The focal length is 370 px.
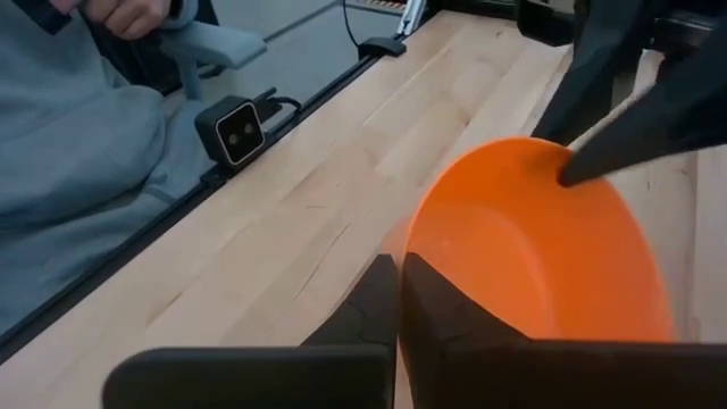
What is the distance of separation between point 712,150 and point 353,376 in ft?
1.34

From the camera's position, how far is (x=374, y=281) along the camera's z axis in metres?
0.08

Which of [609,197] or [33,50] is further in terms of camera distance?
[33,50]

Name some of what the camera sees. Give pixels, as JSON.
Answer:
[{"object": "grey sleeve", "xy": [182, 13]}]

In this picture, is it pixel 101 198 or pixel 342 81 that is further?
pixel 101 198

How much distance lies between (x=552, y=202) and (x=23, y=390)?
295 mm

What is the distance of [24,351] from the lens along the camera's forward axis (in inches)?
8.82

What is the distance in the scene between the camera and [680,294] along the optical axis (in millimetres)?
222

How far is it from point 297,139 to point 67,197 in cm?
32.5

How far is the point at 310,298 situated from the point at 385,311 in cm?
17.5

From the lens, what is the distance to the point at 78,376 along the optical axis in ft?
0.69

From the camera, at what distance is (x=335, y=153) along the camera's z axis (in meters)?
0.34

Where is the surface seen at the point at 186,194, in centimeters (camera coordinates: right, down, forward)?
(-14.5, -1.0, 30.5)

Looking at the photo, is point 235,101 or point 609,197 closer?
point 609,197

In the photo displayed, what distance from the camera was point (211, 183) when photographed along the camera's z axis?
0.32m

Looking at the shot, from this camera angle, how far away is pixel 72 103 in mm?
481

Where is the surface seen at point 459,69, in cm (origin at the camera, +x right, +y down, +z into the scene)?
(11.5, -16.1, 43.2)

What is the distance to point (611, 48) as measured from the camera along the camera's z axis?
141 millimetres
